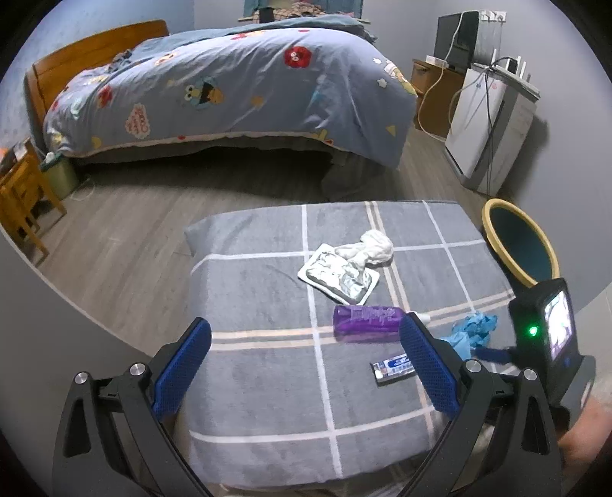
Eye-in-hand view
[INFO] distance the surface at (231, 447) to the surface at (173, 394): 19.5 cm.
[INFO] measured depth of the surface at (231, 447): 17.6 cm.
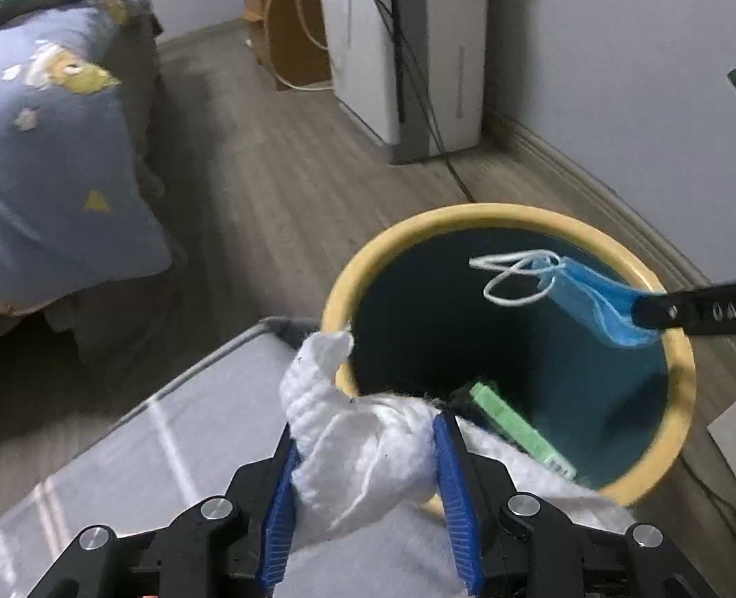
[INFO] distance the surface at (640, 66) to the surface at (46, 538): 89.0 cm.
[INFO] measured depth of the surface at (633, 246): 63.4 cm.
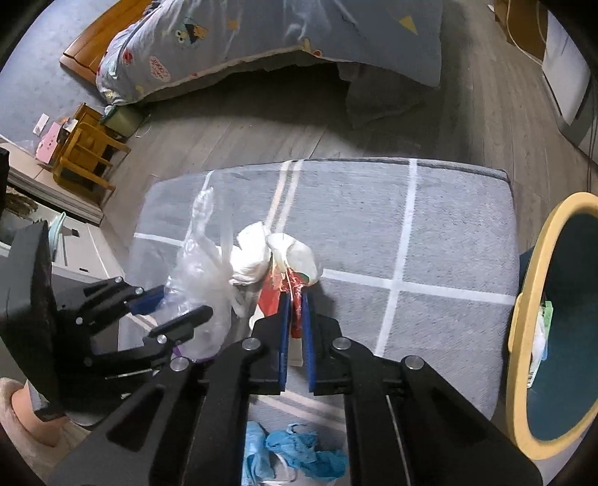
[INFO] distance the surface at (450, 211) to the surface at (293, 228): 14.5 cm.
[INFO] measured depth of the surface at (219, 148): 65.7 cm.
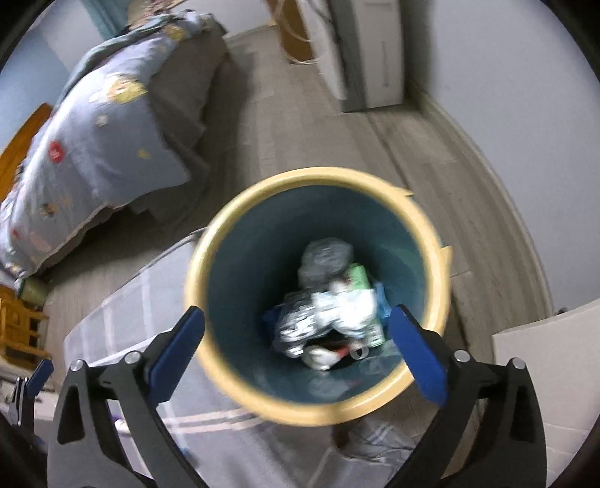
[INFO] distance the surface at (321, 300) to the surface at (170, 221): 54.5 cm.
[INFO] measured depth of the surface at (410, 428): 29.2 cm.
